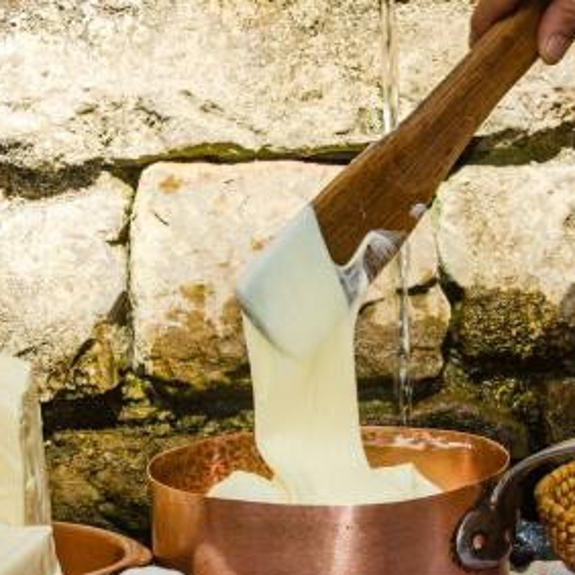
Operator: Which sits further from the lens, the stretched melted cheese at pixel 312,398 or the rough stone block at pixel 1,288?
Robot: The rough stone block, by depth.
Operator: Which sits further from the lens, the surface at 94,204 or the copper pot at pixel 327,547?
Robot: The surface at 94,204, by depth.
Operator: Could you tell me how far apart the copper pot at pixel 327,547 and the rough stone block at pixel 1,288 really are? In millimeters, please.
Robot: The distance is about 432 millimeters.
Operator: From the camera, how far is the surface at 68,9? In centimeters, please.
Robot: It's 142.1 centimeters away.
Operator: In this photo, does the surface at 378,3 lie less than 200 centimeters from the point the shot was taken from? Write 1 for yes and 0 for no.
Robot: 1
